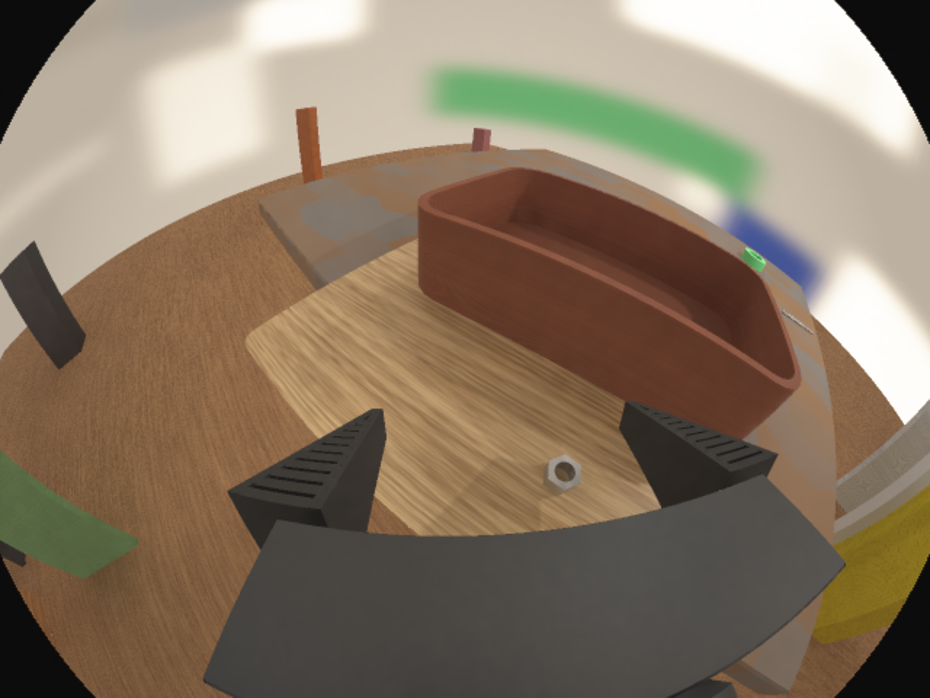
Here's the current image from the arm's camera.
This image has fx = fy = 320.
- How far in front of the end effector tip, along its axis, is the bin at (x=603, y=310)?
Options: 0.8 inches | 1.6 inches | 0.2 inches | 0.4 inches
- 1.6 inches
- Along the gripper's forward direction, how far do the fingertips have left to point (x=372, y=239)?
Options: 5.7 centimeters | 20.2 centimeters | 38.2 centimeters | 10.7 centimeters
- 20.2 centimeters
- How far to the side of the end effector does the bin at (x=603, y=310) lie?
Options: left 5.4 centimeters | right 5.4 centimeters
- right 5.4 centimeters
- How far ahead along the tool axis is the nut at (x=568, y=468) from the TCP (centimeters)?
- 0.5 centimeters.
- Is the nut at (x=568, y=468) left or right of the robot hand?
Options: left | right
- right
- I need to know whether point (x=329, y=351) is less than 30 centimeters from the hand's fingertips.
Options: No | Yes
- Yes
